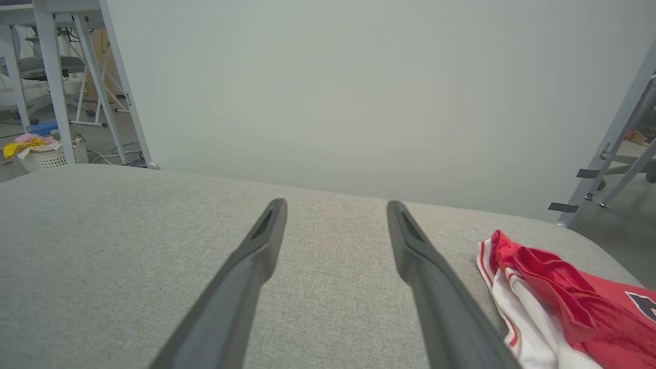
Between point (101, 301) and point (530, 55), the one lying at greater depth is point (530, 55).
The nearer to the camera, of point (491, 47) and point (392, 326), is point (392, 326).
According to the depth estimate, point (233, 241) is 30.9cm from the camera.
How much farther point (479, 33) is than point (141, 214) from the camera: 11.6cm.
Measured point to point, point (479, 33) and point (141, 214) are 65.2cm apart.
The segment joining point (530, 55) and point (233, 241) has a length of 61.1cm.
